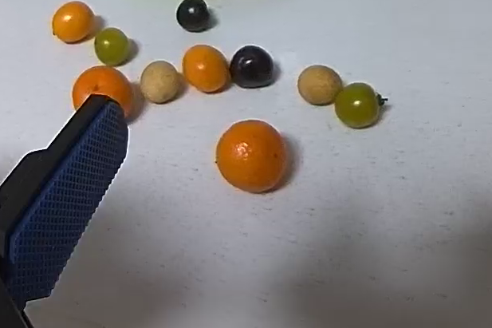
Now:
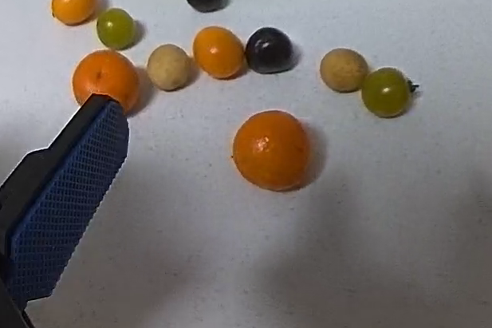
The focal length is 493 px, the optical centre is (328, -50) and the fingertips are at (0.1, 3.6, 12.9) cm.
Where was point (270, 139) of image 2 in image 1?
[248, 144]
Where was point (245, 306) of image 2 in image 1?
[226, 297]
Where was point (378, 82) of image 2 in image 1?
[350, 96]
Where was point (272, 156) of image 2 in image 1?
[250, 160]
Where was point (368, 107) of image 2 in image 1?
[341, 118]
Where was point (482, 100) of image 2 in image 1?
[446, 112]
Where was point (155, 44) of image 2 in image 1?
[147, 61]
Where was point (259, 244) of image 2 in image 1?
[238, 241]
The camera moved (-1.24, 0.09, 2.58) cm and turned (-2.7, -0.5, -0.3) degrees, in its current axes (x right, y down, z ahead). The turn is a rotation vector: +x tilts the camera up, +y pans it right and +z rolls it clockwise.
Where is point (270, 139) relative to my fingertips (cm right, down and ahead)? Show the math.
Same point in image 1: (248, 144)
Lens distortion: too large to triangulate
Estimated depth ≈ 21.7 cm
Right of the camera ≈ -2.7 cm
Down from the camera ≈ 8.8 cm
From the fingertips = (right, down, depth) - fingertips = (-2.7, 8.8, 21.7) - (0.1, 3.6, 12.9) = (-2.8, 5.2, 8.8) cm
Between the fingers? no
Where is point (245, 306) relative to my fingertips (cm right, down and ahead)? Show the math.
Same point in image 1: (226, 297)
Lens distortion: noticeable, but triangulation still works here
With the camera's turn undone = (226, 297) rotated by (2.7, 0.5, 0.3) degrees = (232, 262)
Shift in y = 262 - 306 = -44 px
Pixels from centre = 262 - (-50) = 312 px
Depth = (focal length * move down - pixels from centre * move ahead) / shift = (493 * 0.09 - 312 * 2.58) / (-44) = (44.37 - 804.96) / (-44) = -760.59 / (-44) = 17.3 cm
Right of the camera ≈ -3.7 cm
Down from the camera ≈ 15.6 cm
From the fingertips = (right, down, depth) - fingertips = (-3.7, 15.6, 17.3) - (0.1, 3.6, 12.9) = (-3.8, 12.0, 4.4) cm
Between the fingers? no
